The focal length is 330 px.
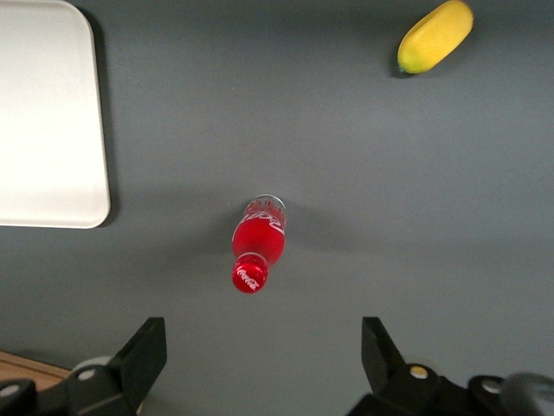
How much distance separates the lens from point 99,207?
424mm

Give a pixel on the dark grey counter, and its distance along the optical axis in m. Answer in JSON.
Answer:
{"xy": [346, 156], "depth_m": 0.412}

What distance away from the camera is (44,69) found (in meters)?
0.381

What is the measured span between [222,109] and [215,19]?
3.84 inches

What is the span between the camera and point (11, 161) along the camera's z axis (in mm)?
407

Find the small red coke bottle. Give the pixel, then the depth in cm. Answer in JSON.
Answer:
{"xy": [259, 242], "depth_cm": 29.8}

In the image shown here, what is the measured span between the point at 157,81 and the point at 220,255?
22.6 centimetres

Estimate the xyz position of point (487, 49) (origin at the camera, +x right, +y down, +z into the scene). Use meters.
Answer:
(0.239, -0.183, 0.382)

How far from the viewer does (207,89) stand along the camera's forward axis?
0.390 meters

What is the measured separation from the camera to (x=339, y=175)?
1.371 ft

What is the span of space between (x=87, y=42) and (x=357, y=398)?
0.599m

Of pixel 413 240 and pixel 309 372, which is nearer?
pixel 413 240

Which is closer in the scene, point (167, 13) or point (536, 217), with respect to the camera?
point (167, 13)

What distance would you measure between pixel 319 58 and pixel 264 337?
376mm

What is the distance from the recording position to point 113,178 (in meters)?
0.415

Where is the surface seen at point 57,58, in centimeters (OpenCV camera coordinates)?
(-25.6, -17.2, 37.8)

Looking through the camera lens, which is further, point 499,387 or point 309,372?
point 309,372

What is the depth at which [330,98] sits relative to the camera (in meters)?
0.394

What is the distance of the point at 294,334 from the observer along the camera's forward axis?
18.74 inches
